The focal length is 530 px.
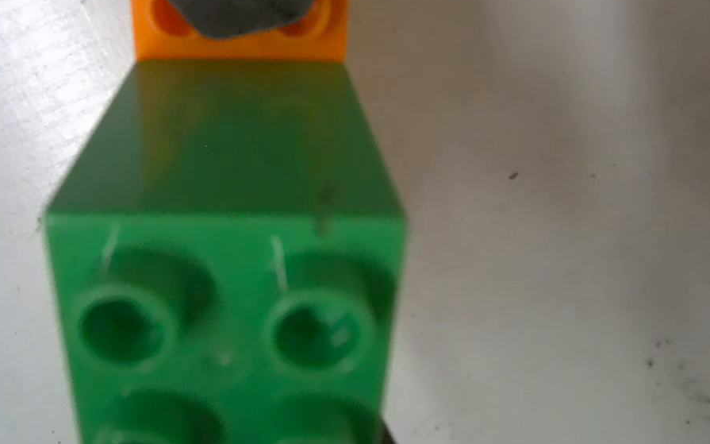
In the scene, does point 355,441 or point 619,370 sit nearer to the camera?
point 355,441

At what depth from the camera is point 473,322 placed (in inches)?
7.48

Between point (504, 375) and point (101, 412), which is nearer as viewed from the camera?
point (101, 412)

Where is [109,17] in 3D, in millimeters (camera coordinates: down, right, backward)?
(-48, -62, -121)

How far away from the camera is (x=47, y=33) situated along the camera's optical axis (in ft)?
0.39

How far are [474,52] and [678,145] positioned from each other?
6.4 cm

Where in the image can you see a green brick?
[224,306]

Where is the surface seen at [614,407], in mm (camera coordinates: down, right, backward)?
(54, 81, -217)

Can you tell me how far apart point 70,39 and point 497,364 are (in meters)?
0.16

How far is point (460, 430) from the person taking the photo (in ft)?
0.70

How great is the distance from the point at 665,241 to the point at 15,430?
21.8cm

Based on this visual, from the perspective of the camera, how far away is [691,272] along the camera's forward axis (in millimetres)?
194

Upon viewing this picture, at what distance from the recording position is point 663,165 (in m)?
0.17

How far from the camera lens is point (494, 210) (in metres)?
0.17

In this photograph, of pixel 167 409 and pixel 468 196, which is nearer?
pixel 167 409

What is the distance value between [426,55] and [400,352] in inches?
3.63

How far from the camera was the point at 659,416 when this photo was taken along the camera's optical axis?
0.22m

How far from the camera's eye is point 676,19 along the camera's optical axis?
152 millimetres
